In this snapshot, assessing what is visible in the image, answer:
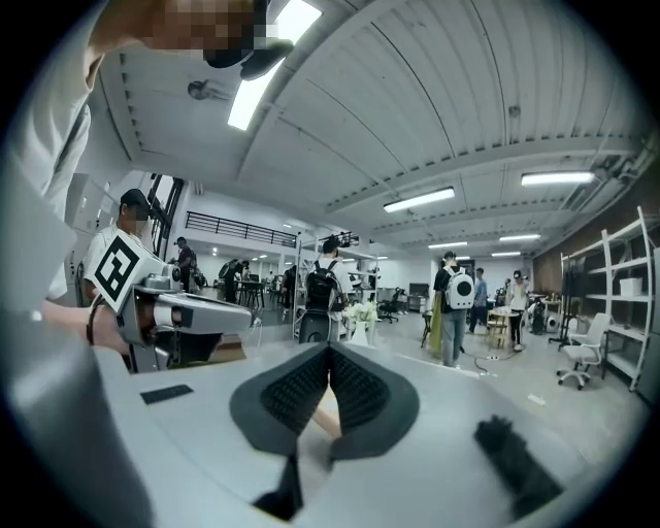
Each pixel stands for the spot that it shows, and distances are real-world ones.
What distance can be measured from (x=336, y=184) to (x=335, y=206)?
624mm

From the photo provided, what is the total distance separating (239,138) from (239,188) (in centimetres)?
114.2

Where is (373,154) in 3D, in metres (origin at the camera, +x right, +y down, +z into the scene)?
(0.537, -1.472, 1.758)

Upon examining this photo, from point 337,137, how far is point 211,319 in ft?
6.94

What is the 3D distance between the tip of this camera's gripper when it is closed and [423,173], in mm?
2530

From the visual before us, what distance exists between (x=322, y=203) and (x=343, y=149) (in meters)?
1.50

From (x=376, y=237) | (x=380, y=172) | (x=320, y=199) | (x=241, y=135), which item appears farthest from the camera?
(x=376, y=237)

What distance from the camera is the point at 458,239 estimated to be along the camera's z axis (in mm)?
3812

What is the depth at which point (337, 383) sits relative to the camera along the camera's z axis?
0.299 feet

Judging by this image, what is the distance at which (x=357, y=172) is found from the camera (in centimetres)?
215.3

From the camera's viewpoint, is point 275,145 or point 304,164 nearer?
point 275,145

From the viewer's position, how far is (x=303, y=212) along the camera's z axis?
3341 millimetres

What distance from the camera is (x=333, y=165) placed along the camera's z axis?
80.01 inches

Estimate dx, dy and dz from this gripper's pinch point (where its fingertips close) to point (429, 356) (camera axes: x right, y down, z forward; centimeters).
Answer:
(166.4, 150.6, 209.1)

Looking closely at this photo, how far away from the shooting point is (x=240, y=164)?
190.2 centimetres

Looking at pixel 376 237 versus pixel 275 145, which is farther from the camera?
pixel 376 237

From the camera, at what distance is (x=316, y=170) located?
84.71 inches

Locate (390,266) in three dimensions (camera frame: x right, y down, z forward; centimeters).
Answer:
(185.6, 3.0, 486.1)

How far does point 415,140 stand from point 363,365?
2274 millimetres

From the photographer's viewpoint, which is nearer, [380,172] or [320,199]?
[380,172]

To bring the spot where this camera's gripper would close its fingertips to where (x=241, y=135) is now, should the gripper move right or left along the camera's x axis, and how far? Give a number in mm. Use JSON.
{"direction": "left", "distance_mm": 1112}

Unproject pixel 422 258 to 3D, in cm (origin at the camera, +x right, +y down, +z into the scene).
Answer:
(277.4, -22.9, 444.6)

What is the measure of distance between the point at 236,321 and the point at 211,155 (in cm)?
275.6

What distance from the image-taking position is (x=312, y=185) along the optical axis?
2510 mm

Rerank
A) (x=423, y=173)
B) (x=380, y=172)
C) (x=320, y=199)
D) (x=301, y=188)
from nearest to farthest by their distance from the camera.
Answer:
(x=423, y=173) < (x=380, y=172) < (x=301, y=188) < (x=320, y=199)

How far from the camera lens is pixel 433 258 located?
4298mm

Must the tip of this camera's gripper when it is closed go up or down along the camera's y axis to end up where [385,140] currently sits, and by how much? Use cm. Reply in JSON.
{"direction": "up", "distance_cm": 155.0}
